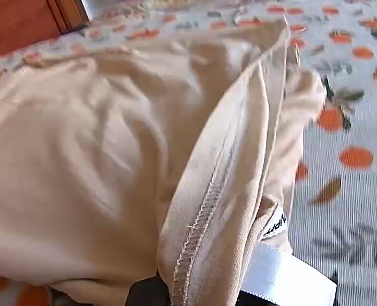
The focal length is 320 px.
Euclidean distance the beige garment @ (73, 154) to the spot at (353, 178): 19.1 centimeters
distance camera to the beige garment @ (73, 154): 22.2 centimeters
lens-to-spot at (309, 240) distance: 17.3 centimeters
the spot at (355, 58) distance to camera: 29.6 centimeters
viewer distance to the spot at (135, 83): 27.9 centimeters
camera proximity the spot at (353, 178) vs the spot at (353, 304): the spot at (353, 304)
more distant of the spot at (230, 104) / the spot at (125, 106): the spot at (125, 106)
